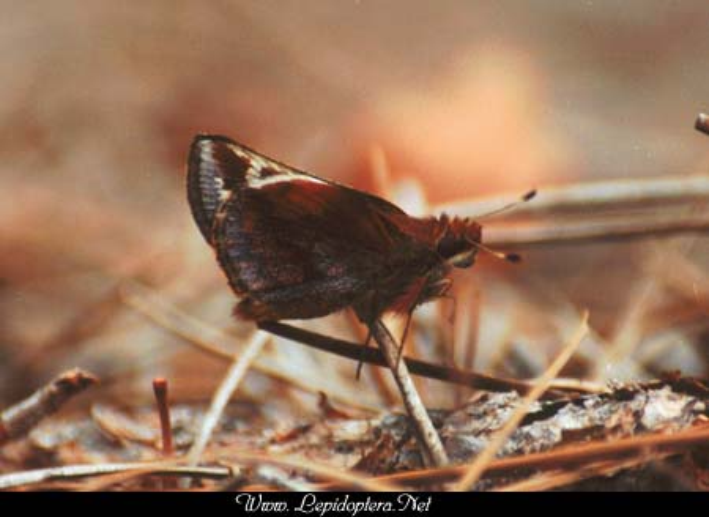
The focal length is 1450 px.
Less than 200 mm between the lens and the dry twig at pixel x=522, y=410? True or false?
true
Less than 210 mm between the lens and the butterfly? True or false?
true
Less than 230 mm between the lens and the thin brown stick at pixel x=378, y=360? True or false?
true
